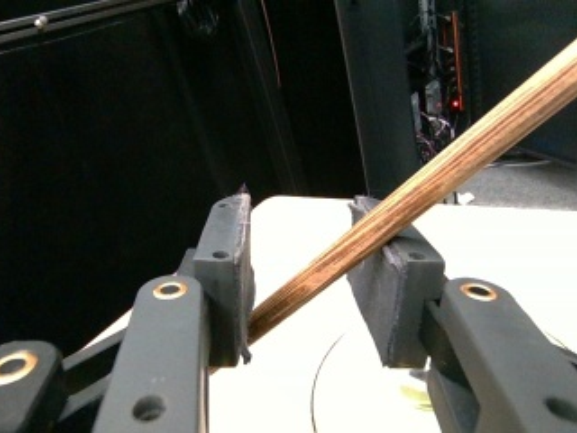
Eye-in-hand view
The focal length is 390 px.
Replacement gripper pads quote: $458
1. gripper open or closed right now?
The gripper is open.
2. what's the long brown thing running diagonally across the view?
a wooden stick
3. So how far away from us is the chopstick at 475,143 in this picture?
Roughly 0.077 metres
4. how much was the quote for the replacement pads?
$458
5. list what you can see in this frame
gripper fingers, wooden stick, white table, dark panels, cables, red light
